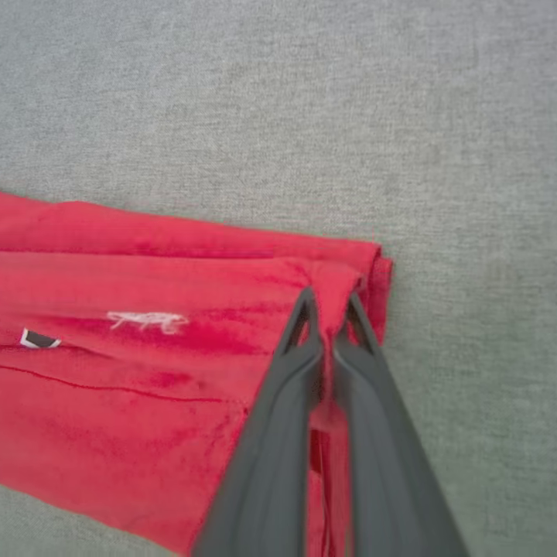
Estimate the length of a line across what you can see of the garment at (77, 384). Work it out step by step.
Actual size ≈ 13.7 cm
Edges: (56, 505), (110, 209)
Size in pixels = √((110 − 56)² + (505 − 209)²) = 301 px
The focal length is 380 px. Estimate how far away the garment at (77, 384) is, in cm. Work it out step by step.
Distance from the camera = focal length × actual size / size in pixels = 380 × 13.7 / 301 = 17.3 cm
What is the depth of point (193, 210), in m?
0.17
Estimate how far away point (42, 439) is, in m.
0.17
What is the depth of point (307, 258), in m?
0.14
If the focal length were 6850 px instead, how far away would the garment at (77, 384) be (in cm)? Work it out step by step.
Distance from the camera = focal length × actual size / size in pixels = 6850 × 13.7 / 301 = 311.8 cm
